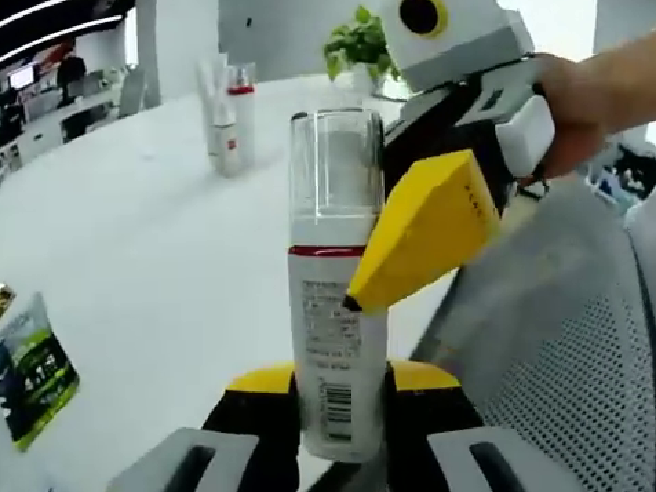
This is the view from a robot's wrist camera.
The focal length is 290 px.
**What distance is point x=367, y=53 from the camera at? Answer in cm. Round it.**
approx. 96 centimeters

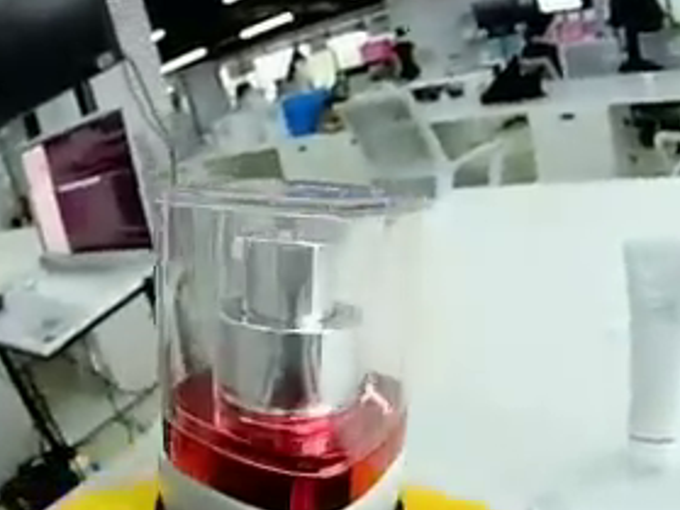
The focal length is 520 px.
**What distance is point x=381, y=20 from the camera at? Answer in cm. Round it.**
approx. 531 centimeters

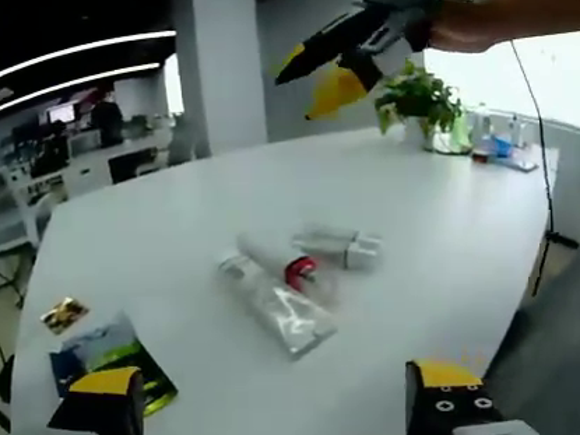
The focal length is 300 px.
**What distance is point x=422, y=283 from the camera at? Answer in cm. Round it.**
approx. 33 centimeters

